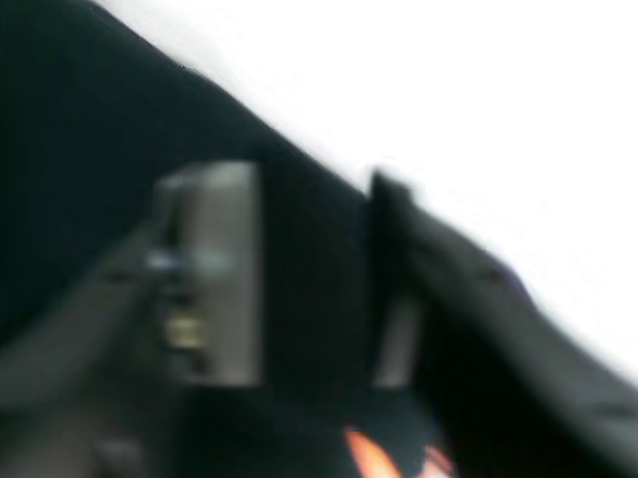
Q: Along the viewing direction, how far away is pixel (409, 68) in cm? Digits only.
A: 23.7
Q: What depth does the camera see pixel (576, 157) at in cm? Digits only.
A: 23.2
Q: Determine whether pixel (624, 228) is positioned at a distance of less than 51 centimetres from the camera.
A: Yes
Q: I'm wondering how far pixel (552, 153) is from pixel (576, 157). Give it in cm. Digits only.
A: 1.1
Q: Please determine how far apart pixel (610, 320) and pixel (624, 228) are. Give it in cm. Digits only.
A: 4.0
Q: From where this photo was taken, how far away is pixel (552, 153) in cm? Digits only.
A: 23.2
